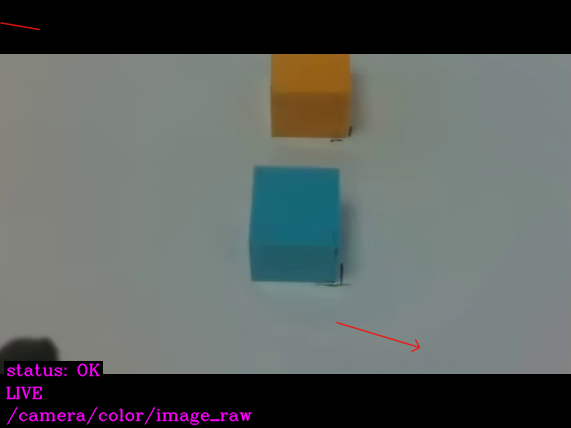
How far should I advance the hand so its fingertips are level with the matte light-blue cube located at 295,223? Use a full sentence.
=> The approach-axis offset between the TCP and the matte light-blue cube located at 295,223 is 22.8 centimetres.
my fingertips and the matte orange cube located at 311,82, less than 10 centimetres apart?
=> No
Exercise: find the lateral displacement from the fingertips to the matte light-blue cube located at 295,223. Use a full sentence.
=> The lateral shift required before the jaws line up with the matte light-blue cube located at 295,223 is 0.3 centimetres left.
